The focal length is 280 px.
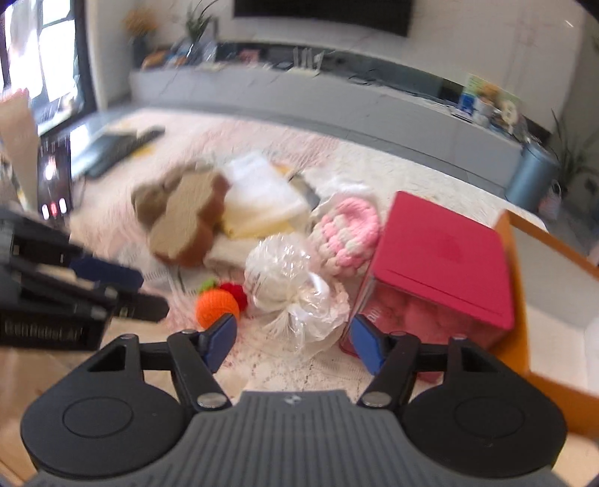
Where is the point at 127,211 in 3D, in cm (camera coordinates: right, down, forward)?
(-25.7, -6.2, 37.2)

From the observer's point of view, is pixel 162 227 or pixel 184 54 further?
pixel 184 54

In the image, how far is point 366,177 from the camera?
0.479 meters

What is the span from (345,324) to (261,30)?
2084mm

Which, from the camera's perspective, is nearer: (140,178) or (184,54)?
(140,178)

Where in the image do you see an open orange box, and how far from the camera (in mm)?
[517,337], 153 mm

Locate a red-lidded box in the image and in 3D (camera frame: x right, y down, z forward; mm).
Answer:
[446,255], at (116, 2, 196)

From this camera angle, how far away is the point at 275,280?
0.792 feet

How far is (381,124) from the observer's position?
1.518 meters

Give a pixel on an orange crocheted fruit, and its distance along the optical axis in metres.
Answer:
(217, 305), 0.245 metres

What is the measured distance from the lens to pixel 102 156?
0.469 meters

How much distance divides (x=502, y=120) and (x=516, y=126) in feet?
0.399

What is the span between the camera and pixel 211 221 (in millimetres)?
304

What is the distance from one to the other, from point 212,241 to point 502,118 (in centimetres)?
186.6

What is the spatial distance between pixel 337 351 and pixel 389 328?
0.213 ft

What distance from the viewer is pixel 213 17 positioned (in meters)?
1.493

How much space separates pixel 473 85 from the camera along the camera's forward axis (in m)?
1.265

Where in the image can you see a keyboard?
[112,150]

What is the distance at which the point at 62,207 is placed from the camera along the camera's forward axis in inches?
12.88

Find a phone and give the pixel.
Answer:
(54,180)

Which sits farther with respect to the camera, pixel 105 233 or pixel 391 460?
pixel 105 233

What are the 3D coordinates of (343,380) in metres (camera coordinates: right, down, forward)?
(0.044, 0.118, 0.238)
